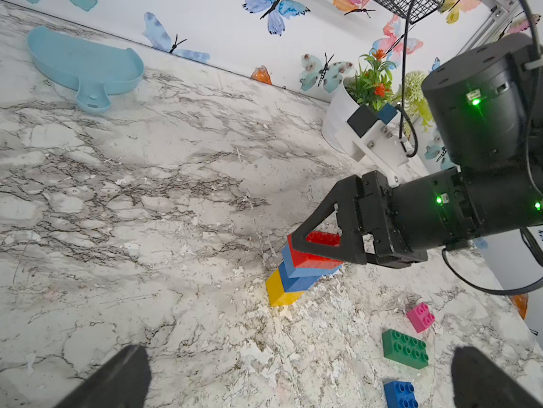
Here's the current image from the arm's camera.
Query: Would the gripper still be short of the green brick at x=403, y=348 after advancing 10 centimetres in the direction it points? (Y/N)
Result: Y
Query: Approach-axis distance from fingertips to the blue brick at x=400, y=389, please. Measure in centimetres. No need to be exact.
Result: Approximately 17 centimetres
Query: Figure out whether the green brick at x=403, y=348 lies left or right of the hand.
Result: Right
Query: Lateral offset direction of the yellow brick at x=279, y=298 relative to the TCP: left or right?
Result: Left
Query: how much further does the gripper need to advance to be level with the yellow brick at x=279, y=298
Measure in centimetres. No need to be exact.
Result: Approximately 21 centimetres
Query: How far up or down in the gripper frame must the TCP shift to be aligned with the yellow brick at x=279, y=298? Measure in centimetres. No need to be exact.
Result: Down: 20 centimetres
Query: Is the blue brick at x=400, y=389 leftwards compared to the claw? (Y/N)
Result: N
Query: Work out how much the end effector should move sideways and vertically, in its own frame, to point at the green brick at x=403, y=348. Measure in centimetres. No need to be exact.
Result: Right: 15 centimetres; down: 30 centimetres
